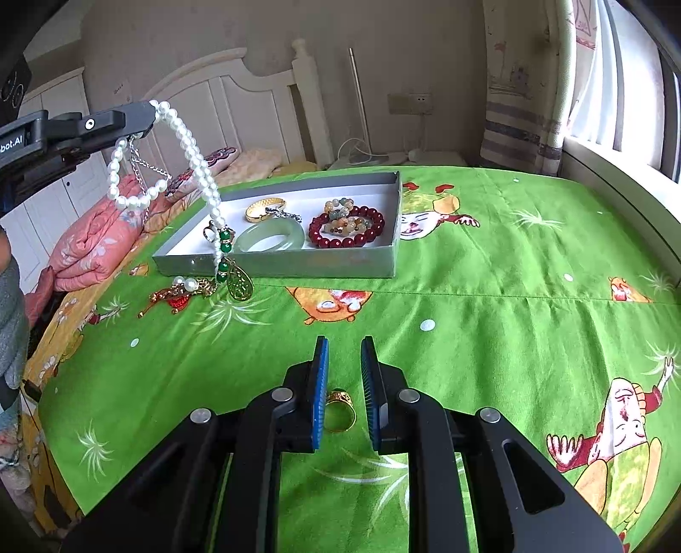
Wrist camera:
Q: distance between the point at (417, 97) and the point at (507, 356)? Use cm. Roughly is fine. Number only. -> 101
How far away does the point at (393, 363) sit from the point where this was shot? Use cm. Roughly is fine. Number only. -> 15
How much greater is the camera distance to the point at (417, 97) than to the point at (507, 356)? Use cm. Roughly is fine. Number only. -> 66
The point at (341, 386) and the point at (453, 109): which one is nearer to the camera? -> point at (341, 386)
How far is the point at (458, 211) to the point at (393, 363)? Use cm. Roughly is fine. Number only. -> 20
